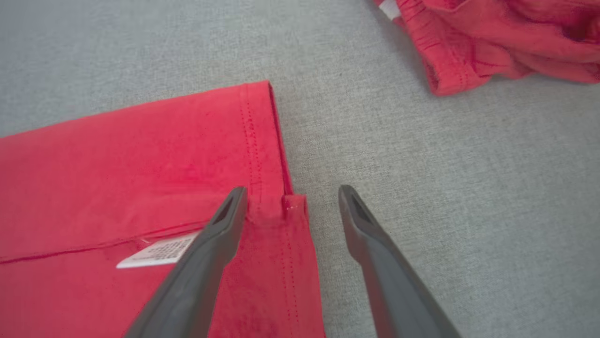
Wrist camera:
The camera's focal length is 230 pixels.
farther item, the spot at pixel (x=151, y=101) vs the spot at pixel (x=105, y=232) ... The spot at pixel (x=151, y=101)
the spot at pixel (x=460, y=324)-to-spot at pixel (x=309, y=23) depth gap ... 2.0 inches
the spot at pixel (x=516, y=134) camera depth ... 5.3 inches
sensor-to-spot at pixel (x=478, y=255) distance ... 4.8 inches
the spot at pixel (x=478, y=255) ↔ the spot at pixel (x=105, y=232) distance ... 8.3 inches
